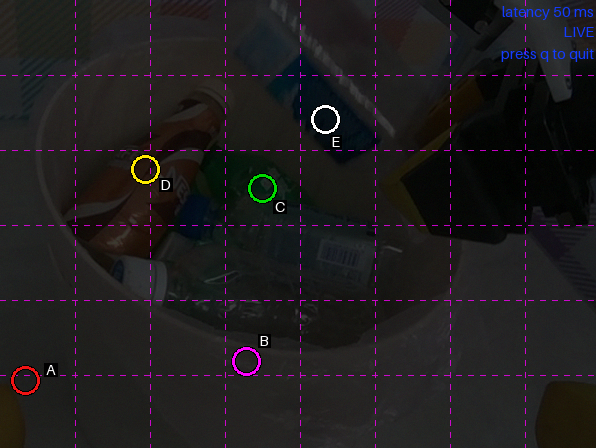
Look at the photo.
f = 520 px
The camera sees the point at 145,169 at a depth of 33.4 centimeters.
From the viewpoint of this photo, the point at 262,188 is 41.0 centimeters away.
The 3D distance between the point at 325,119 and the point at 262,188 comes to 13.9 centimeters.
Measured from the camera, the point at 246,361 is 22.5 centimeters away.
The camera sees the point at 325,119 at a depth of 28.1 centimeters.
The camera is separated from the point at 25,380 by 46.1 centimeters.
